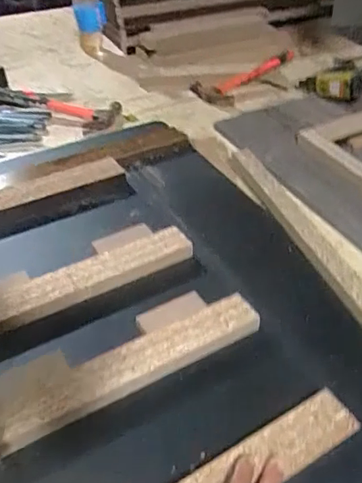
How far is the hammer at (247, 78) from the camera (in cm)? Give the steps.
Opposite edges: (190, 90), (294, 54)
True size parallel to the image plane ~ 24.4 cm
Apparent size = sqrt((294 - 190)**2 + (90 - 54)**2) = 110 px
Focal length ~ 490 px
Depth = focal length * true size / apparent size = 490 * 24.4 / 110 = 108.7 cm
